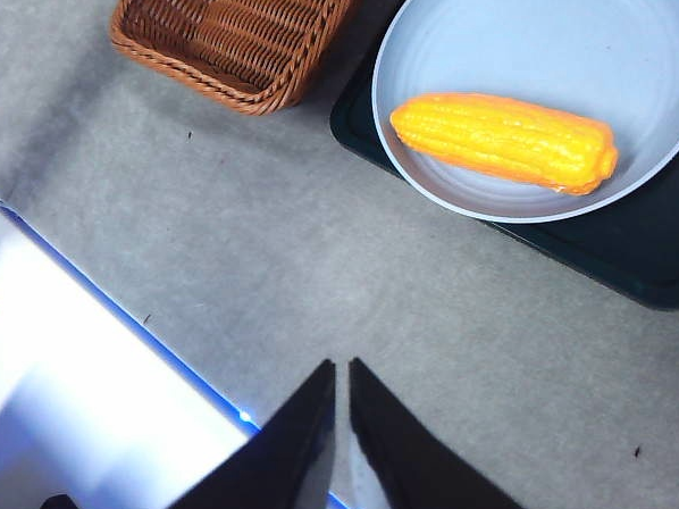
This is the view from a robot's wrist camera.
<question>what depth is the plate located at column 535, row 38 at
(in centimeters)</question>
<answer>34.2cm</answer>
<question>Now determine: the spot at column 177, row 202 or the spot at column 2, row 18, which is farther from the camera?</question>
<answer>The spot at column 2, row 18</answer>
<question>Order the spot at column 620, row 389 and the spot at column 125, row 439 by distance to the camera: which is closest?</question>
<answer>The spot at column 620, row 389</answer>
<question>In three-dimensional space, how far apart are the plate located at column 535, row 38 and the spot at column 177, row 202 (centimeters)?</question>
<answer>29.6cm</answer>
<question>Which is closer to the camera if you compare the spot at column 601, row 430 and the spot at column 529, row 96?</question>
<answer>The spot at column 601, row 430</answer>
<question>How far apart are the spot at column 433, row 239 and the spot at column 529, row 96 in real space, point to point (centimeters)?</question>
<answer>11.2cm</answer>
<question>Guess how far the spot at column 433, row 239 is from the lens. (in centimeters)</question>
<answer>34.2cm</answer>
